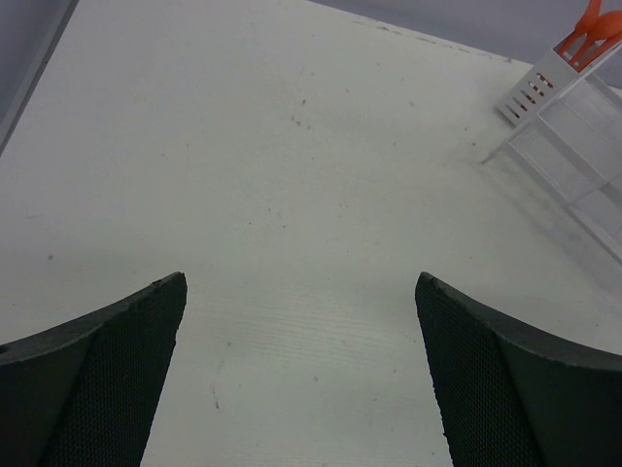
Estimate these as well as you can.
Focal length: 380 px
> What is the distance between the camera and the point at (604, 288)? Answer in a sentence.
The camera sees the point at (604, 288) at a depth of 50.5 cm.
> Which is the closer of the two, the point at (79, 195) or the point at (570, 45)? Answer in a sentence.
Checking the point at (79, 195) against the point at (570, 45), the one with less depth is the point at (79, 195).
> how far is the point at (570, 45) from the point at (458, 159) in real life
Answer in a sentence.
The vector from the point at (458, 159) to the point at (570, 45) has a length of 21.0 cm.
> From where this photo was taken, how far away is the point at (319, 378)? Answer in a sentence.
From the lens, the point at (319, 378) is about 37.7 cm away.
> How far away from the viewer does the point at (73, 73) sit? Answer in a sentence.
The point at (73, 73) appears at a camera distance of 44.3 cm.
